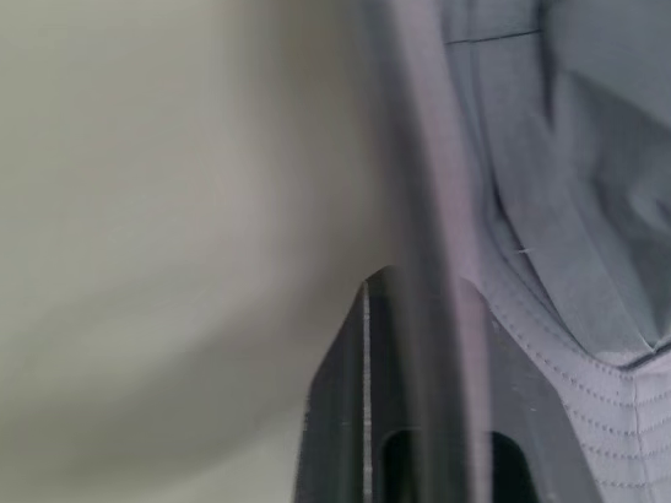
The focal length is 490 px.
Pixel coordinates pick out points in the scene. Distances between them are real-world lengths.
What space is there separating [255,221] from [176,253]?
0.70 inches

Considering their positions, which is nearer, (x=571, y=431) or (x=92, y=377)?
(x=571, y=431)

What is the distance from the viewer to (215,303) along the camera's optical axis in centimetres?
10.2

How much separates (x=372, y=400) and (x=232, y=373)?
44 mm

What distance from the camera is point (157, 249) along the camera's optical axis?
0.325 feet

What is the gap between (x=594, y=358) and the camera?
12.4cm

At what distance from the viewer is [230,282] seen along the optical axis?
0.337 feet

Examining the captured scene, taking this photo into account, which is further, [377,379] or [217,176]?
[217,176]

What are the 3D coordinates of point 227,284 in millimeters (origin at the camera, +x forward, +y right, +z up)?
(103, -23, -7)

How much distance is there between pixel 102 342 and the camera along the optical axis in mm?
94

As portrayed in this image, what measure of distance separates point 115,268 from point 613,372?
0.124 m

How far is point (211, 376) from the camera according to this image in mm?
100

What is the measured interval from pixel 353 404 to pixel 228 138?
65 mm

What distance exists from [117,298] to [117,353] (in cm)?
1.1

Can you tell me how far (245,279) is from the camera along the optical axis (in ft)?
0.341

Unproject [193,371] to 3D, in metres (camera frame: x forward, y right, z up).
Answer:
(0.099, -0.029, -0.024)

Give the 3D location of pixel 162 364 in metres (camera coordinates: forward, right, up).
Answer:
(0.097, -0.035, -0.023)

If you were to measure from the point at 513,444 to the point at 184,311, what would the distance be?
2.63 inches

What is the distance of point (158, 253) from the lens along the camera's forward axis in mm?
99

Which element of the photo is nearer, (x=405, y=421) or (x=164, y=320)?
(x=405, y=421)

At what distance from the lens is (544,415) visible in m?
0.066
